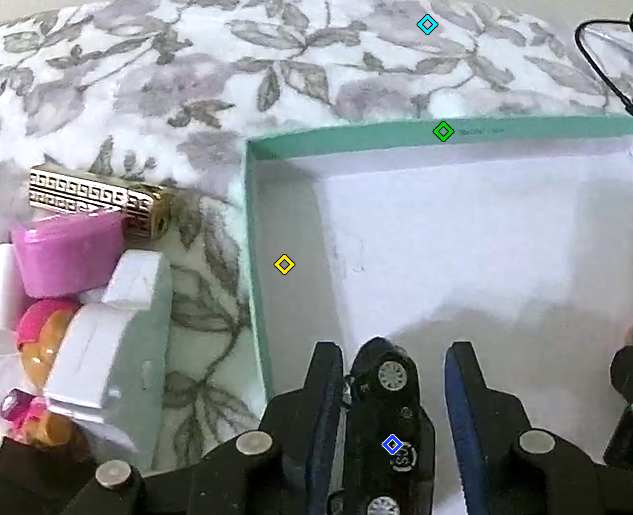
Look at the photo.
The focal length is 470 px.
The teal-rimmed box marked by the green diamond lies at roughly 8 inches from the camera.
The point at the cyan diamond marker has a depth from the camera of 12 inches.
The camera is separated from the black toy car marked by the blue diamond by 5 inches.
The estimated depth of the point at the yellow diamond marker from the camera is 8 inches.
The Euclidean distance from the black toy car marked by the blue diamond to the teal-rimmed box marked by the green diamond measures 6 inches.
